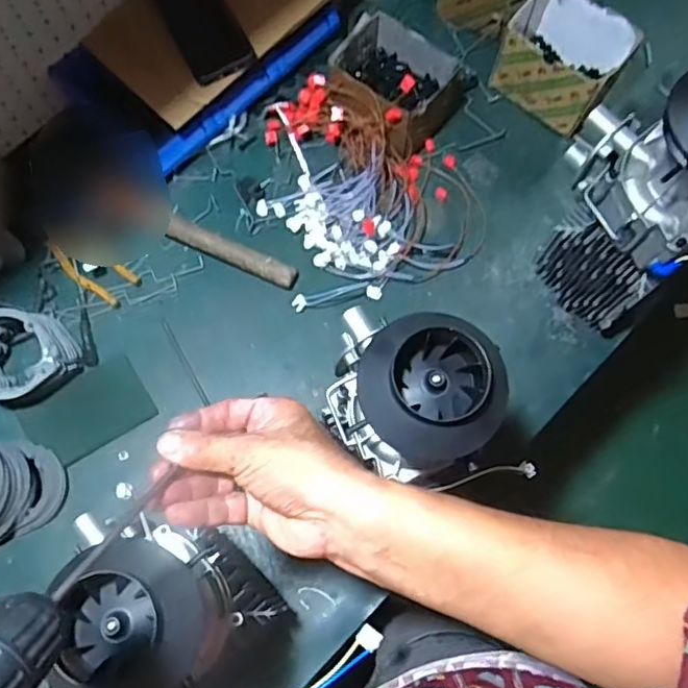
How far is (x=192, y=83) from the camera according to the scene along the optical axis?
0.772 m

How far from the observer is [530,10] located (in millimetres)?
823

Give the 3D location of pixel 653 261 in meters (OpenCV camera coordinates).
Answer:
(0.295, -0.078, 0.603)

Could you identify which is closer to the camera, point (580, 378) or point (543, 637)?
point (543, 637)

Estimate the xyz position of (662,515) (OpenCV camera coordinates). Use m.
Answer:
(0.721, 0.389, 1.385)

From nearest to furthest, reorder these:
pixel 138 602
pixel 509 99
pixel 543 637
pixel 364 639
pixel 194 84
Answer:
pixel 543 637 → pixel 138 602 → pixel 364 639 → pixel 194 84 → pixel 509 99

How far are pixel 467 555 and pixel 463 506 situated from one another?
0.027 meters

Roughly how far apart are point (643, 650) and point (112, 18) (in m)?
0.866

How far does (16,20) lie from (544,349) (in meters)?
0.724

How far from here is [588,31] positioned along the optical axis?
0.828 m

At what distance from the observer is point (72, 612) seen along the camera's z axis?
15.60 inches

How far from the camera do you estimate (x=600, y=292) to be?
0.696m

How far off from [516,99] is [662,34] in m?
0.350

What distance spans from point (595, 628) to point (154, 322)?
61.4cm

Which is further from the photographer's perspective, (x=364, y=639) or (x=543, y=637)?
(x=364, y=639)

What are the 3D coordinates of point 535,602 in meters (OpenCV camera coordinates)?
(0.106, 0.143, 0.336)

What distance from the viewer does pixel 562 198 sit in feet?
2.749

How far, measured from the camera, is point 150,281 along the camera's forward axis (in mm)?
792

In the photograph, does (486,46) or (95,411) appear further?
(486,46)

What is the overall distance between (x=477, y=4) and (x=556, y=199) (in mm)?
278

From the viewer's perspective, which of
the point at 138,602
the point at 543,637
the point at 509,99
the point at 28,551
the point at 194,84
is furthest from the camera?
the point at 509,99

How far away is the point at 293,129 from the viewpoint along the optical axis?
2.733 ft

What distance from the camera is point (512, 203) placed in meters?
0.837
